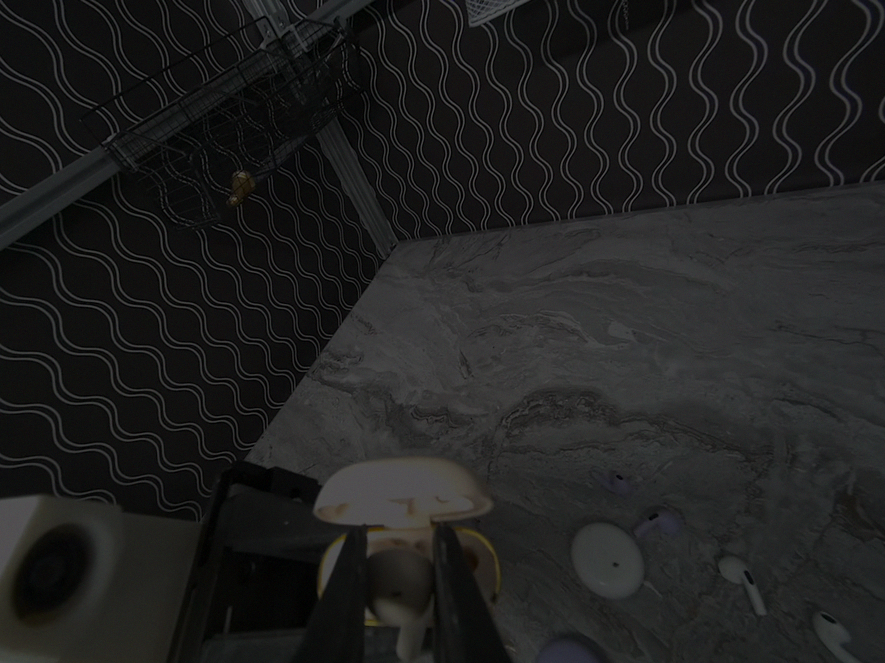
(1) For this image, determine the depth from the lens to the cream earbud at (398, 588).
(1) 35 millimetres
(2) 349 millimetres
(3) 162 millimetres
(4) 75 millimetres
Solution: 4
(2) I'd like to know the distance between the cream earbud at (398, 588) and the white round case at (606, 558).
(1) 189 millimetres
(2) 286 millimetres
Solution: 2
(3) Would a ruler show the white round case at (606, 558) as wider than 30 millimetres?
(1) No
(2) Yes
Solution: 2
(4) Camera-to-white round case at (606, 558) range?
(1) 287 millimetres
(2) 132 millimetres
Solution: 1
